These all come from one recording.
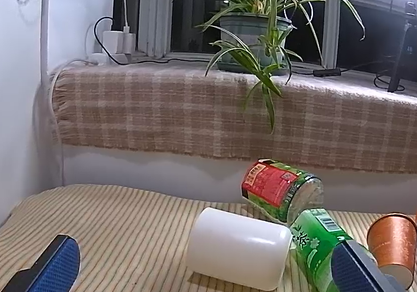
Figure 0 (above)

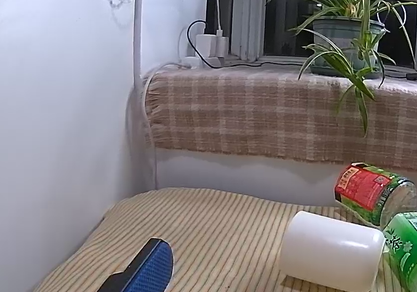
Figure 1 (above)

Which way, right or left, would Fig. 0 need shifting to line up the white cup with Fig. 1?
Right
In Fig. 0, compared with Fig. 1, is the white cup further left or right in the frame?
Left
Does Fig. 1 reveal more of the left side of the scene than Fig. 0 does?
Yes
